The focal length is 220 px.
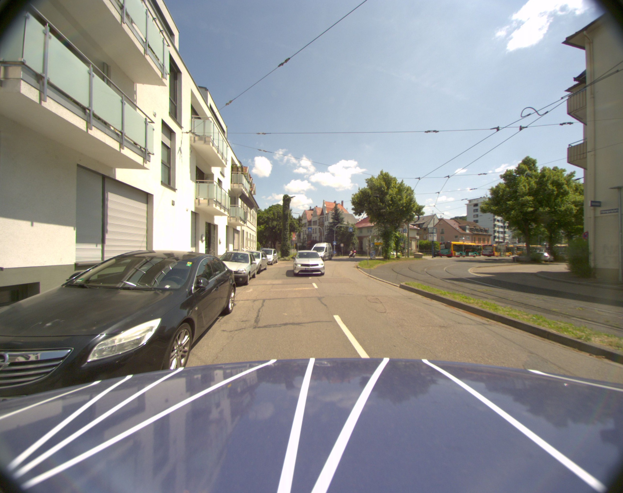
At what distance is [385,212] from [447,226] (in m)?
61.1

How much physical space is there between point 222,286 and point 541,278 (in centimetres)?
1839

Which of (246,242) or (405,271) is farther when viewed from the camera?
(246,242)

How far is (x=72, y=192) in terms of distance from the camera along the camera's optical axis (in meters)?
5.18

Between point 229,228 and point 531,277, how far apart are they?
22.9 metres

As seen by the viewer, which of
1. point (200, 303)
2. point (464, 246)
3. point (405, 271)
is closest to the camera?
point (200, 303)

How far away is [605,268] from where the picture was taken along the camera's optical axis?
11.2m

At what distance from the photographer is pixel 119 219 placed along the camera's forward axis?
22.0ft

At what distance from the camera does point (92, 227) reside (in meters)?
5.79

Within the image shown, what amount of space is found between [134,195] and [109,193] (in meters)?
1.07

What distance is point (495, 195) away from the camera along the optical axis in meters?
31.9

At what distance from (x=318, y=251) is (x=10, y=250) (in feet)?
82.3

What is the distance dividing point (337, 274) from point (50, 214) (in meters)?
12.2

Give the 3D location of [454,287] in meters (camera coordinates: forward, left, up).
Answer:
(10.09, -6.54, -1.76)

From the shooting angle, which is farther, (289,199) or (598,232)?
(289,199)

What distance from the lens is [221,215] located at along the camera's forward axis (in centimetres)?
1367

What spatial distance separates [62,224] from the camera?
4.85 meters

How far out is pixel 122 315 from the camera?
97.3 inches

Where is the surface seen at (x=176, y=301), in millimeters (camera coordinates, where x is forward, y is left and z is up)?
(2991, 1859, -719)

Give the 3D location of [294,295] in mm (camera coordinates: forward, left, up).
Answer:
(7848, 673, -1661)

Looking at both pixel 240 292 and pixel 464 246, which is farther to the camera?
pixel 464 246

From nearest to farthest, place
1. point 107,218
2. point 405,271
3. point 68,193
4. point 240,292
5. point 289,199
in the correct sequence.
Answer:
point 68,193
point 107,218
point 240,292
point 405,271
point 289,199

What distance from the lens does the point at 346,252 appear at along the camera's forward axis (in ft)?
203
